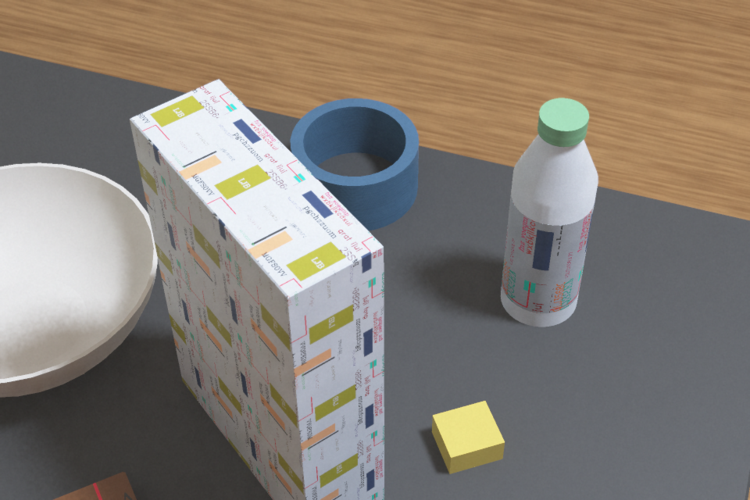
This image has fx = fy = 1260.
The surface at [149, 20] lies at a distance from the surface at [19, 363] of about 137.9 cm.
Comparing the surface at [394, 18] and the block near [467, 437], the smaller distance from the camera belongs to the block near [467, 437].
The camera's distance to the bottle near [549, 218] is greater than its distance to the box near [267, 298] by 18.3 cm.
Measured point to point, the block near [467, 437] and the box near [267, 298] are 23.1 cm apart.
